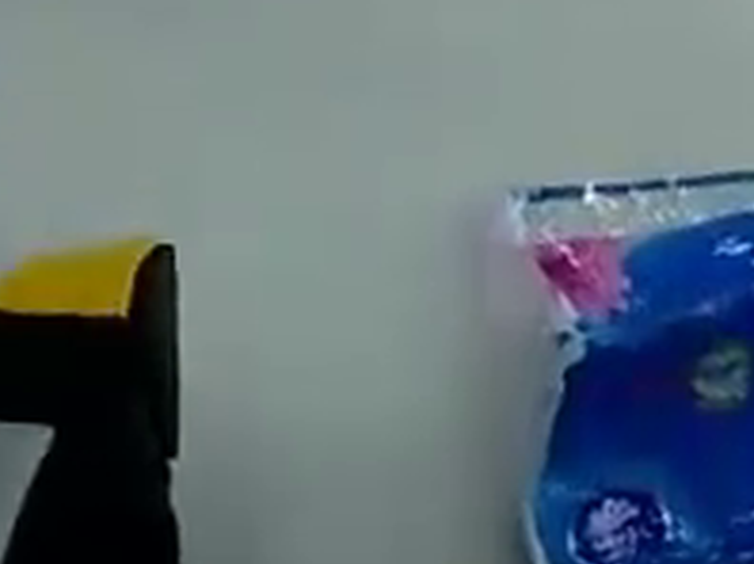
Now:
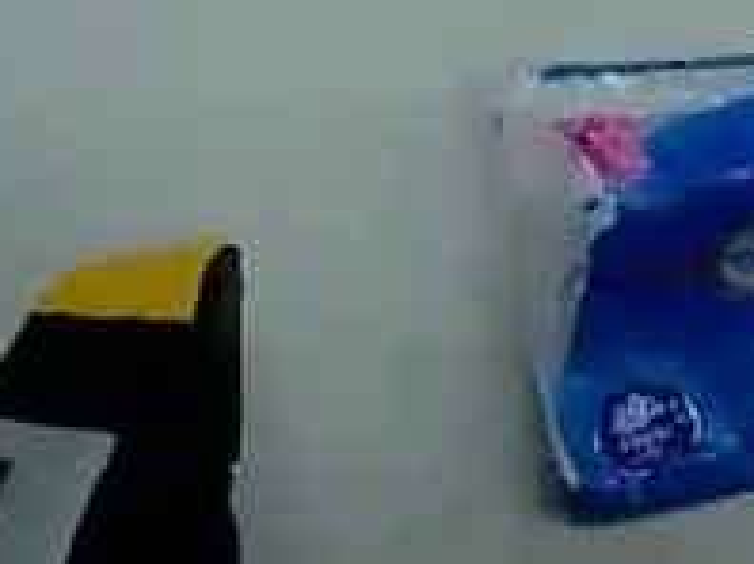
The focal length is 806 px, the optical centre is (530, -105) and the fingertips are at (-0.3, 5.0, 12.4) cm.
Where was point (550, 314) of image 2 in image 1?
[526, 432]
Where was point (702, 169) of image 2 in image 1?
[678, 292]
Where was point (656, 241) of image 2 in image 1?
[629, 365]
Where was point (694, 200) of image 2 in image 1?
[662, 331]
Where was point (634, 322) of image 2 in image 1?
[609, 435]
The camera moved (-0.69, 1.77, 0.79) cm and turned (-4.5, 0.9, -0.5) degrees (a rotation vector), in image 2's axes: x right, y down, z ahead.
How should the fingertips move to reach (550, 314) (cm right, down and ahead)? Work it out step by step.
Match in image 1: (526, 432)
Lens distortion: significant, but it mostly cancels in the depth
Corrected for the turn = (526, 432) rotated by (4.5, -0.9, 0.5) degrees = (510, 345)
Parallax in x = 510 - 550 = -40 px
Pixels from centre = 510 - 530 = -20 px
Depth = (focal length · move right - pixels from centre · move ahead) / parallax = (806 · (-0.69) - (-20) · 0.79) / (-40) = (-556.14 - (-15.8)) / (-40) = -540.34 / (-40) = 13.5 cm
Right of the camera ≈ 0.4 cm
Down from the camera ≈ 7.8 cm
From the fingertips = (right, down, depth) - fingertips = (0.4, 7.8, 13.5) - (-0.3, 5.0, 12.4) = (0.7, 2.8, 1.1) cm
Would the fingertips close on that exact spot? no
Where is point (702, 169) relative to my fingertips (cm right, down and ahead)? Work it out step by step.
Match in image 1: (678, 292)
Lens distortion: too large to triangulate
Estimated depth ≈ 17.5 cm
Right of the camera ≈ 4.0 cm
Down from the camera ≈ 6.3 cm
From the fingertips = (right, down, depth) - fingertips = (4.0, 6.3, 17.5) - (-0.3, 5.0, 12.4) = (4.3, 1.3, 5.1) cm
Would the fingertips close on that exact spot? no
